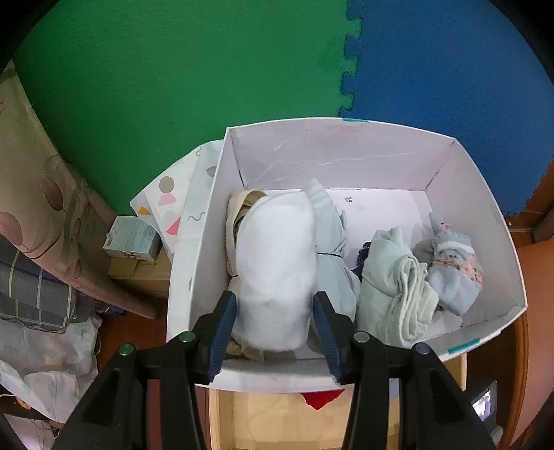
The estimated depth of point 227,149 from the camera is 20.2 cm.
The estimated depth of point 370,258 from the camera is 17.3 cm.
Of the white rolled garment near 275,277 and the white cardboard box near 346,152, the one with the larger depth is the white cardboard box.
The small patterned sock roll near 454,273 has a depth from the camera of 14.6 cm.
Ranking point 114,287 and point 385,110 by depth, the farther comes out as point 114,287.
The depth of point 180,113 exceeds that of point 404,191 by 4.9 cm.
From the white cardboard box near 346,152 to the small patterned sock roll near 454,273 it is 18.2 cm.
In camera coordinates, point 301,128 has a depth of 20.8 cm.
